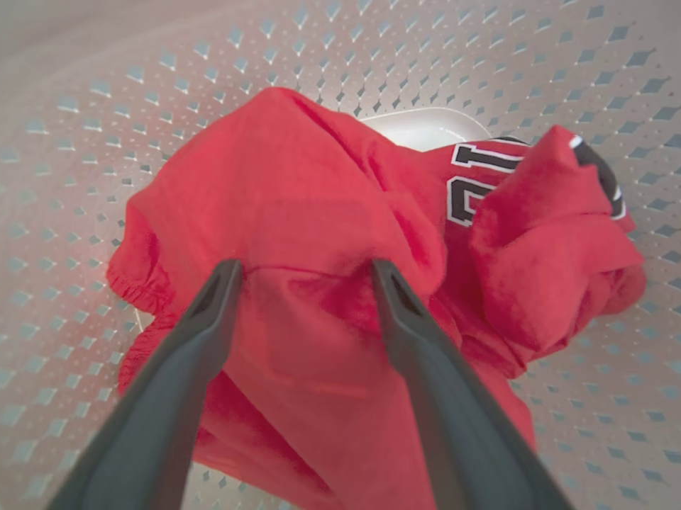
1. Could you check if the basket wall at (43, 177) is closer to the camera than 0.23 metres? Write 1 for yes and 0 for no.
1
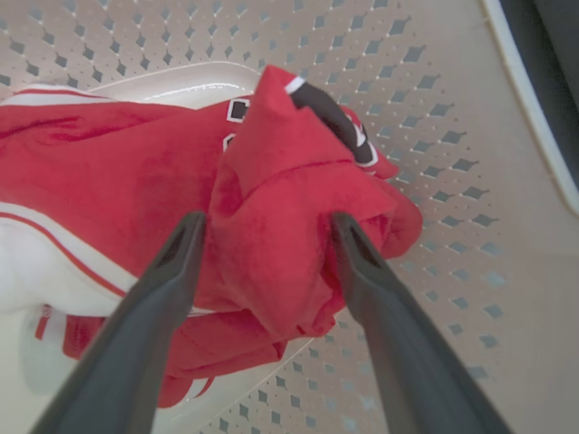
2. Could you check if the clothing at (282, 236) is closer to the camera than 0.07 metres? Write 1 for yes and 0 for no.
0
